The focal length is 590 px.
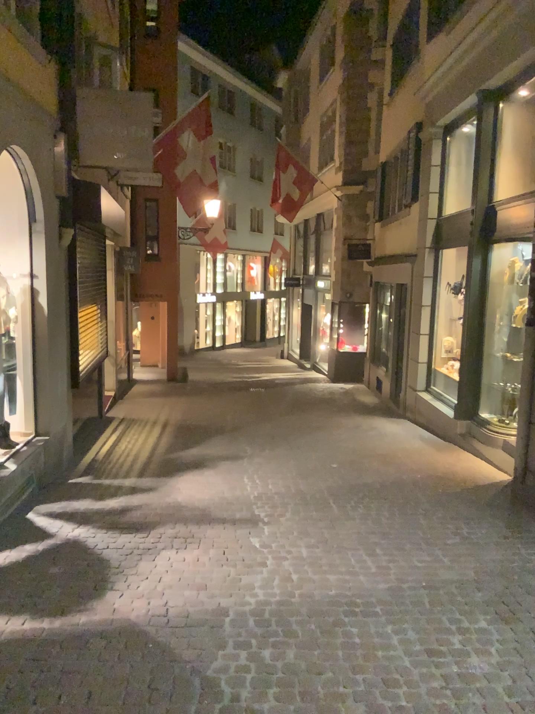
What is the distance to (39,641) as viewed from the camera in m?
2.86

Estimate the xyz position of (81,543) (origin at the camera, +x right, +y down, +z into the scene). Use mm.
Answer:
(-1267, 1329, 4059)

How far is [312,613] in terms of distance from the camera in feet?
10.6

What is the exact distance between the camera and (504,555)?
13.5 ft

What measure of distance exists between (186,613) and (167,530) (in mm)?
1244

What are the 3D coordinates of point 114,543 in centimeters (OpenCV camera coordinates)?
(-105, 134, 409)

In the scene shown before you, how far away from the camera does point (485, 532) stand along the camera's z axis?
14.9 ft

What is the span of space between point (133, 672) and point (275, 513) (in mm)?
2308

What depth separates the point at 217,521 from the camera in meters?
4.61

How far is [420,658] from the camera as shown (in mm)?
2838

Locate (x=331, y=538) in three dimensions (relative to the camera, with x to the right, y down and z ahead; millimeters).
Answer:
(478, 1385, 4355)

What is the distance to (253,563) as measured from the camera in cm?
386

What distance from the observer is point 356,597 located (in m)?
3.44

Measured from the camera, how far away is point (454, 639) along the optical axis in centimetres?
302
